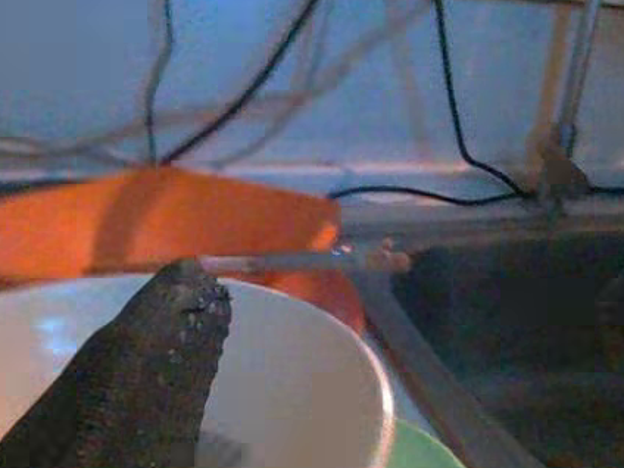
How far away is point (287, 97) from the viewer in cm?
51.5

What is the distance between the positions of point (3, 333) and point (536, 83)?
0.511m

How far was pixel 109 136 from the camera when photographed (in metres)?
0.487

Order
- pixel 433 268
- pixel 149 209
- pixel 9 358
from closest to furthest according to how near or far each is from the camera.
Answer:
pixel 9 358 → pixel 149 209 → pixel 433 268

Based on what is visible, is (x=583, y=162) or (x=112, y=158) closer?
(x=112, y=158)

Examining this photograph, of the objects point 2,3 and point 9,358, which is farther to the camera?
point 2,3

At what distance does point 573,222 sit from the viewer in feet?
1.821

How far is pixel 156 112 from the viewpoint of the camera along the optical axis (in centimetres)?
48.8

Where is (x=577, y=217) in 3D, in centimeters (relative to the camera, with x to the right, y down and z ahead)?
(26.1, -1.6, 56.9)

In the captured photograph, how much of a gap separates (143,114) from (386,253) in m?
0.319

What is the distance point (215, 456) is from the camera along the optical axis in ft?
0.687

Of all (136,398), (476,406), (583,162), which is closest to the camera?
(136,398)

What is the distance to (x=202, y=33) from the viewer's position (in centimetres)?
47.2

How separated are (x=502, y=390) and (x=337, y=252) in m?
0.367

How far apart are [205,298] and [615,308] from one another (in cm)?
6.6

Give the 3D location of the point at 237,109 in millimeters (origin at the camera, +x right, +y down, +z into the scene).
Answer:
(-57, -96, 477)

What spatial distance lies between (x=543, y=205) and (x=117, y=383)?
0.563m

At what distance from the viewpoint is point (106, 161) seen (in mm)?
493

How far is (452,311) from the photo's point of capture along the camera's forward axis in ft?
1.683

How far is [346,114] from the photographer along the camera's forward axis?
1.759 ft

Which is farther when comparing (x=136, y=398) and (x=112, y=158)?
(x=112, y=158)

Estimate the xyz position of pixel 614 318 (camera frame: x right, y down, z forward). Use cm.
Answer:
(5.1, 1.4, 9.6)

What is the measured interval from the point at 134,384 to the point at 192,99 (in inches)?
17.49
